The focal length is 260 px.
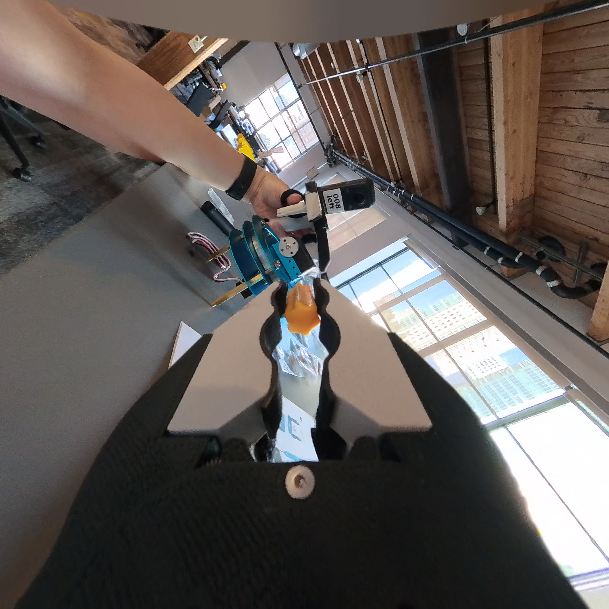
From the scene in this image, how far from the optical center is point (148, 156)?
12.71 inches

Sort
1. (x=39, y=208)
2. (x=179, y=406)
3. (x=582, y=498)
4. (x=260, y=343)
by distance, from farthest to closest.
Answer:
(x=582, y=498)
(x=39, y=208)
(x=260, y=343)
(x=179, y=406)

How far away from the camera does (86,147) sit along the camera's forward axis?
1998mm

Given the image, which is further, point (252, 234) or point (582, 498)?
point (582, 498)

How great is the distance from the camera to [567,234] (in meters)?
2.70

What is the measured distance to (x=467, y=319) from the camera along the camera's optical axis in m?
3.90

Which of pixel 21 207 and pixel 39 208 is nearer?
pixel 21 207

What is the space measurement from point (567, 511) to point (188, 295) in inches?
147.72

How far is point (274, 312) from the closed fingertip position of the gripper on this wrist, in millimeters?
52

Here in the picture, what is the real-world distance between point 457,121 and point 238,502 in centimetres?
437.0

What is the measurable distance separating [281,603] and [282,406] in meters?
0.25

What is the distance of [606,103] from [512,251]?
1.40m

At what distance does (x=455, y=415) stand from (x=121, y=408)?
5.76 inches

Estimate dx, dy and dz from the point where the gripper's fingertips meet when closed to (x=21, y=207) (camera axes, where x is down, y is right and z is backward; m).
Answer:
(-0.492, -1.475, -1.178)

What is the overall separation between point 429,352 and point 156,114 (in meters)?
4.24

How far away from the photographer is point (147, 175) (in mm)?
268

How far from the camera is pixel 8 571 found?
76 millimetres

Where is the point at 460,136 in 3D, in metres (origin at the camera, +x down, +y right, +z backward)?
(-2.182, 2.018, -3.313)

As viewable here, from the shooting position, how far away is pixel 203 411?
0.222ft

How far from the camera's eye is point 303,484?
5.2 cm

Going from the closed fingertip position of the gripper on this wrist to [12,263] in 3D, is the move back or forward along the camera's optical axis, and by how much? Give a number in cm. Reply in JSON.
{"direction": "forward", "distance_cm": 102.0}

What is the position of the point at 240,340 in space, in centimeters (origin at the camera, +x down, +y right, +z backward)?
(1.3, -2.3, -9.2)

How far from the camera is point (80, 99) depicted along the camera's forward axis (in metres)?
0.25

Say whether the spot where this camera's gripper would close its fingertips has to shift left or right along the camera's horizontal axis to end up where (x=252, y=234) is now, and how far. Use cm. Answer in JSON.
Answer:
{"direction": "left", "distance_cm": 5.0}

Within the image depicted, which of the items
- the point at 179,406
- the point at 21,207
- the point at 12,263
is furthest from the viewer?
the point at 21,207

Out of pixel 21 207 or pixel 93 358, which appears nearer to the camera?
pixel 93 358

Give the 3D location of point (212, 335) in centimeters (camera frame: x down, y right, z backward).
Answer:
(1.2, -3.4, -9.4)
